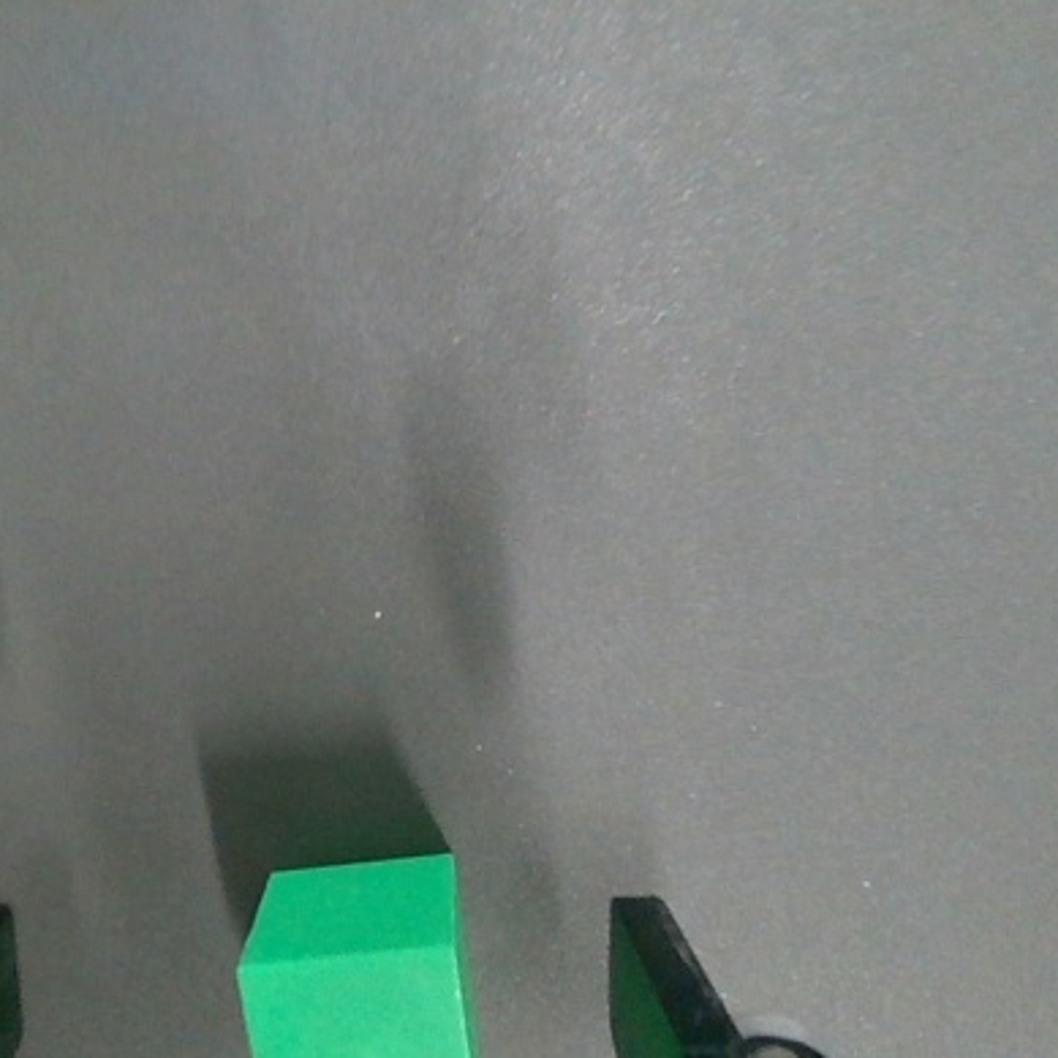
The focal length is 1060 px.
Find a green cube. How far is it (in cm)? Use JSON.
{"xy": [354, 958], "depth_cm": 16.0}
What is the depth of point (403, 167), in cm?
17.1
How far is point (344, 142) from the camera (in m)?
0.170
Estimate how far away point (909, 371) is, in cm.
17.3
